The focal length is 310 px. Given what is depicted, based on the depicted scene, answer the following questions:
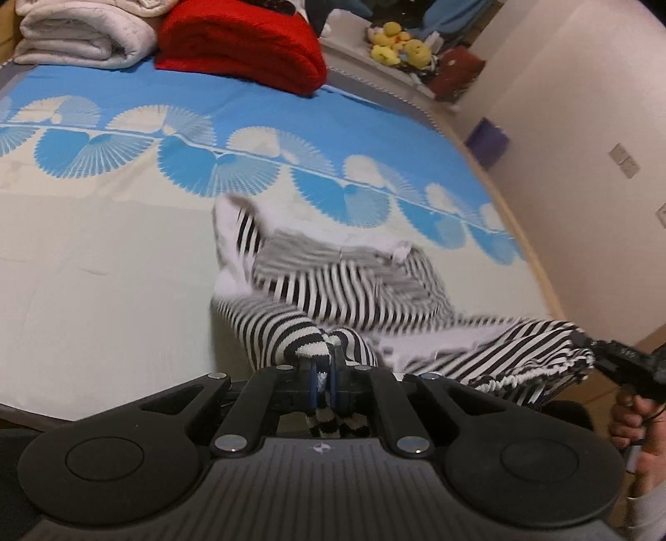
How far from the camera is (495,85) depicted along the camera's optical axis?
130.3 centimetres

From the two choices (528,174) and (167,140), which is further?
(528,174)

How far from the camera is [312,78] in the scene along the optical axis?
0.865 metres

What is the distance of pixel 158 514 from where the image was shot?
0.117 ft

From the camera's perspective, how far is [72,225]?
350mm

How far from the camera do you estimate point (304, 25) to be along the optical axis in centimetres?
78.9

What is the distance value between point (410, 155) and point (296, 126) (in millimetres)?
447

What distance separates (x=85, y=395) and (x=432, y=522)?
1.237 feet

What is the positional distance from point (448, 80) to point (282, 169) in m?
1.383

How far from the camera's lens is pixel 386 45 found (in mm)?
1286

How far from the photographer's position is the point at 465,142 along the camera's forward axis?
149.5cm

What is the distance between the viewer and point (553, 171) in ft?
3.882

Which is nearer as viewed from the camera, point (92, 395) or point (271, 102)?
point (92, 395)

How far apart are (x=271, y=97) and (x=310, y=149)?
10.97 inches

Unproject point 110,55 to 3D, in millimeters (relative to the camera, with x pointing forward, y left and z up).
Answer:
(555, 628, 653)

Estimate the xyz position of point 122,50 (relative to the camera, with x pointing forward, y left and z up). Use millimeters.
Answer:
(562, 591, 663)

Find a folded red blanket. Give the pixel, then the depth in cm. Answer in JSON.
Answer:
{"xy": [246, 45], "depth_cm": 70.2}

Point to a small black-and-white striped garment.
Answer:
(333, 286)

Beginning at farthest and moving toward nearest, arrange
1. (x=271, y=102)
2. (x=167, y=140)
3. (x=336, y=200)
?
(x=271, y=102)
(x=336, y=200)
(x=167, y=140)

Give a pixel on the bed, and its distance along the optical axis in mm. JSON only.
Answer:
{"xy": [104, 266], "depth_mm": 350}
